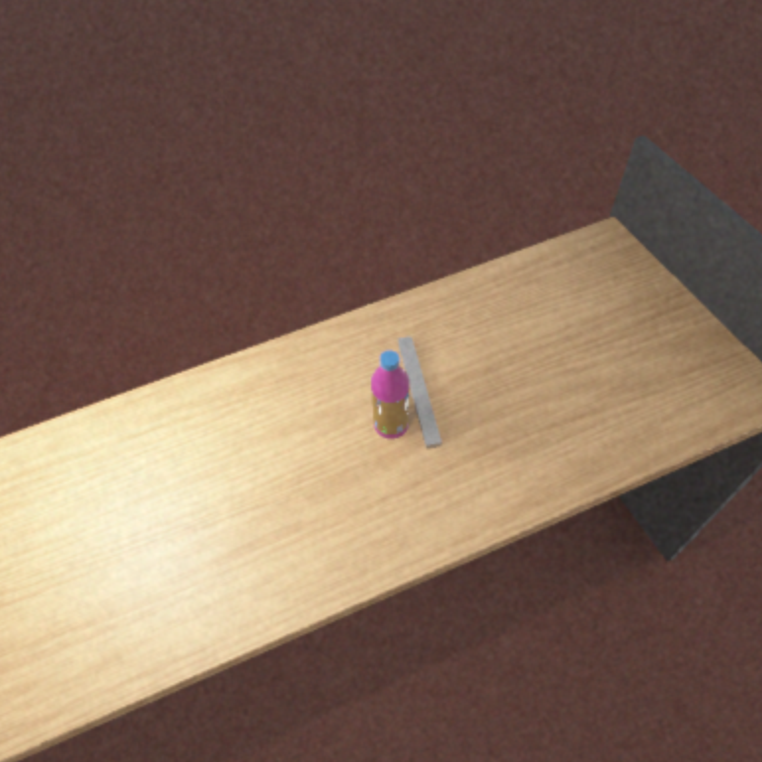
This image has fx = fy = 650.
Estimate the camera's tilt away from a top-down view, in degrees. 36
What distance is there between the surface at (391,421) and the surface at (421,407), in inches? 3.5
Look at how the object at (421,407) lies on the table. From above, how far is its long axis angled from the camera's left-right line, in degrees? 79
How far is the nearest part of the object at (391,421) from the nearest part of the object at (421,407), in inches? 0.7
